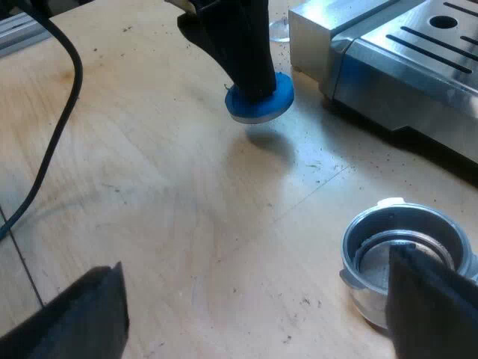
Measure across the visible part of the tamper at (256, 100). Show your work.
True size ≈ 4.9 cm
Endpoints: (227, 109), (293, 90)
Size in the image = √((293 - 227)² + (109 - 90)²) = 69 px
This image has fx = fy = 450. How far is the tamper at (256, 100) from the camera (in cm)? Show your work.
Depth = focal length · true size / size in the image = 450 · 4.9 / 69 = 32.0 cm
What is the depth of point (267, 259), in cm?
27.6
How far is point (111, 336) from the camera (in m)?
0.099
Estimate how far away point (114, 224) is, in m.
0.311
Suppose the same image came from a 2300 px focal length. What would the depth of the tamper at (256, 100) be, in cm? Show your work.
Depth = focal length · true size / size in the image = 2300 · 4.9 / 69 = 163.3 cm
